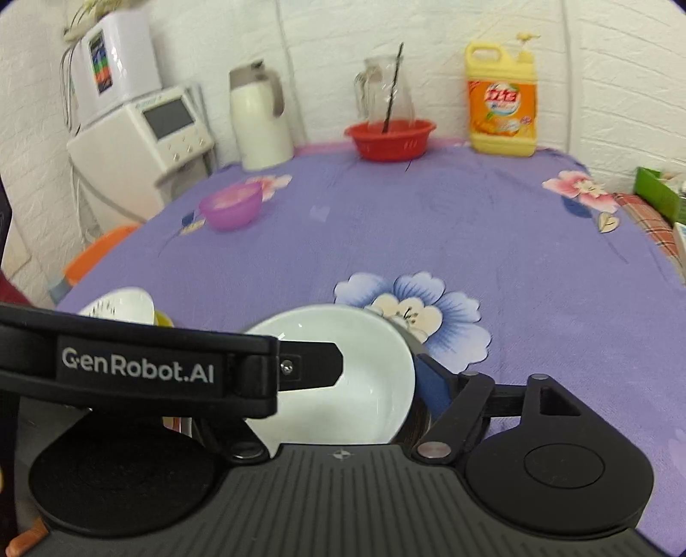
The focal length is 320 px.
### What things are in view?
A black gripper, a white plate, a pink bowl, a white jug, a glass pitcher in a red basin, and a yellow bottle are in view.

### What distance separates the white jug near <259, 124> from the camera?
634 millimetres

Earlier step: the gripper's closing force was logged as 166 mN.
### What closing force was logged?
166 mN

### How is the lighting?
Bright and fairly even

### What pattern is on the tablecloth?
Large flowers

